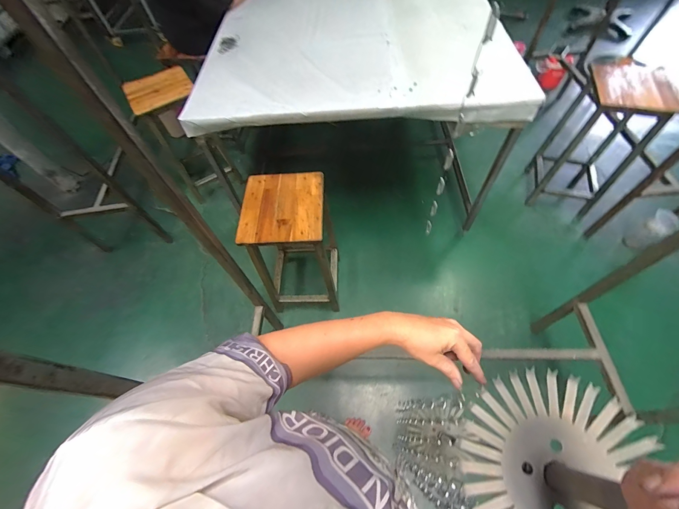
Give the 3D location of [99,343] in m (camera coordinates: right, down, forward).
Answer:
(-1.155, 0.429, 1.425)

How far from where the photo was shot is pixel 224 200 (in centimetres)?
173.7

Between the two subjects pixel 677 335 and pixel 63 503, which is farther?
pixel 677 335

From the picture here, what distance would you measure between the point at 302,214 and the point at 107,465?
0.84 metres

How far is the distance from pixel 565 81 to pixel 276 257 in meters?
2.37

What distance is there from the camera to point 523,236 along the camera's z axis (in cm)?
162.2

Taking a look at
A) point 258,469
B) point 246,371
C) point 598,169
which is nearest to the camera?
point 258,469

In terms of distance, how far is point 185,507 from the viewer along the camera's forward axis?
0.564ft

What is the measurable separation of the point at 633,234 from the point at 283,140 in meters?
1.95

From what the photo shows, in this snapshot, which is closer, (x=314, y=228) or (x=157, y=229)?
(x=314, y=228)

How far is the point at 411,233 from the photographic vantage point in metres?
1.63

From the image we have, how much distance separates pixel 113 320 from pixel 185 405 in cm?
164.3

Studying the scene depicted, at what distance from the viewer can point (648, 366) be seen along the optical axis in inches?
51.70

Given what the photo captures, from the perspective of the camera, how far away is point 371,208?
5.558ft

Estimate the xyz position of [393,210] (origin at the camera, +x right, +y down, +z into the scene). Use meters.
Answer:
(0.306, -0.250, 1.686)

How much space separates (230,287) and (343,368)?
0.68 metres

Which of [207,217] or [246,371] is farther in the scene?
[207,217]

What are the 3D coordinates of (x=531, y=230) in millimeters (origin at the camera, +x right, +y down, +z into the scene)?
(1064, -133, 1642)

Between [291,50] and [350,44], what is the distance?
235 millimetres

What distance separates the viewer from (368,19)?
4.253ft

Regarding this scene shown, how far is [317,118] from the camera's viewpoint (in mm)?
1018

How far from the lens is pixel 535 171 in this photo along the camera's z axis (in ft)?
5.78

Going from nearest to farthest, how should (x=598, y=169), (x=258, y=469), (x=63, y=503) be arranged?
(x=63, y=503), (x=258, y=469), (x=598, y=169)
